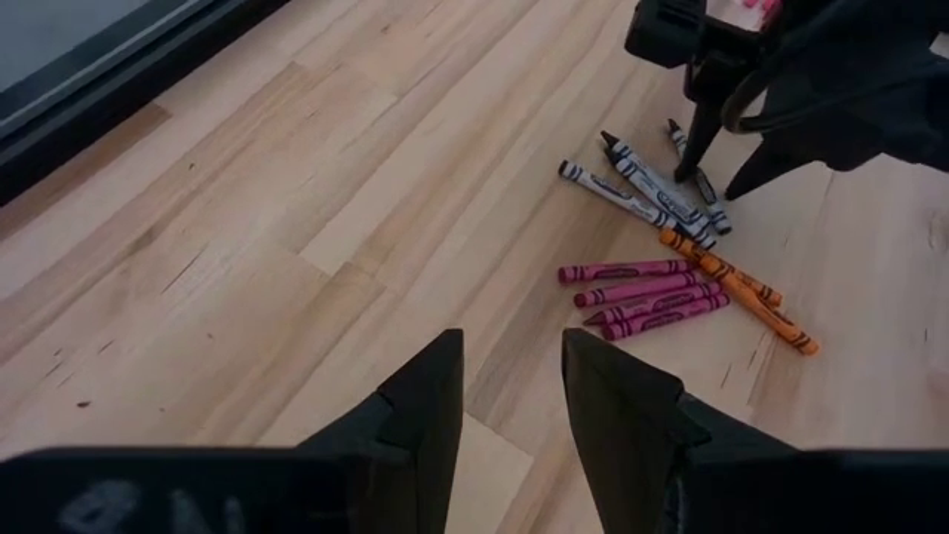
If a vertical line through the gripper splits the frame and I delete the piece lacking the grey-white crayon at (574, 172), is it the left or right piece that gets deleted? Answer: Left.
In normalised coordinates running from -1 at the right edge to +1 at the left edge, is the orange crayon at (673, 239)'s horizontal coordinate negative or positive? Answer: Negative.
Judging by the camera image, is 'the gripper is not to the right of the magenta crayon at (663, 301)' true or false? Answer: True.
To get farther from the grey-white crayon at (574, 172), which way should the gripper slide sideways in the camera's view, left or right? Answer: Left.
